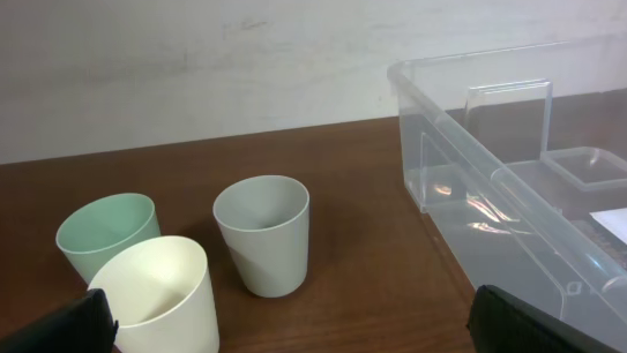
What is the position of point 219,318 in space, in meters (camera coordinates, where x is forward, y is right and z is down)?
(0.304, -0.077, 0.117)

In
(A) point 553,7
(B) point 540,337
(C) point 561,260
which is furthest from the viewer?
(A) point 553,7

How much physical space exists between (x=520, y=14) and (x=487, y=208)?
463 millimetres

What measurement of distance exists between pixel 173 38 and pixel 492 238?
1.673ft

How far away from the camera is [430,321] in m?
0.286

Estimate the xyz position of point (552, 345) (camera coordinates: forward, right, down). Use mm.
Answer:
(69, 43, 30)

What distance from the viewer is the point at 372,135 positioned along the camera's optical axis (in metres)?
0.576

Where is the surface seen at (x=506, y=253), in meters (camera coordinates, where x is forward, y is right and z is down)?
(0.237, 0.119, 0.048)

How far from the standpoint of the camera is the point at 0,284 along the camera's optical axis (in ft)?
1.185

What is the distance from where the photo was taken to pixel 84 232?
309 millimetres

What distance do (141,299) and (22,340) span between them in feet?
0.739

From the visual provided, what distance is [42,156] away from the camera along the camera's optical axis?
2.046 feet

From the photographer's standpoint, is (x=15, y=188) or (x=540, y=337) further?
(x=15, y=188)

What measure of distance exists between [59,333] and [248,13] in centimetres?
54.7

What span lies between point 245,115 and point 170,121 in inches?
4.93

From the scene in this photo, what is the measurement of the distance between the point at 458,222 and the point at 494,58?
0.667 ft

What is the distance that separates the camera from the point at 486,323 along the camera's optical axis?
0.091 metres

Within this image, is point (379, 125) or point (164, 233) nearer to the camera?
point (164, 233)

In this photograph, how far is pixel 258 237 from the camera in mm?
268

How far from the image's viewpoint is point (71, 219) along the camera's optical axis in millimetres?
297

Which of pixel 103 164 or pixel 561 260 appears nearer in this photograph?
pixel 561 260

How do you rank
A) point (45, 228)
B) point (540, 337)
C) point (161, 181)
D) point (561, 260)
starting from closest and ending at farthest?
point (540, 337) < point (561, 260) < point (45, 228) < point (161, 181)

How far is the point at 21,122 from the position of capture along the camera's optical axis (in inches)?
23.40
